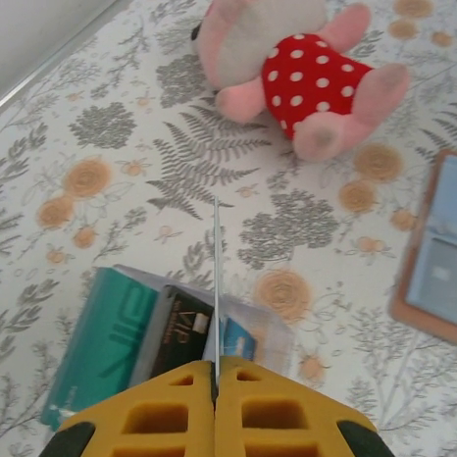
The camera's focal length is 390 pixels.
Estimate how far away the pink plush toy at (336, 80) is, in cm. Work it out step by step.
Physical span ≈ 16.1 cm
Edges: (208, 80), (409, 80)
Apparent span = 409 − 208 = 201 px
Depth = focal length × physical span / apparent span = 390 × 16.1 / 201 = 31.2 cm
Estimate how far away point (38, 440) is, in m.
0.25
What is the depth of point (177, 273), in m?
0.30
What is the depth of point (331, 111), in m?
0.29
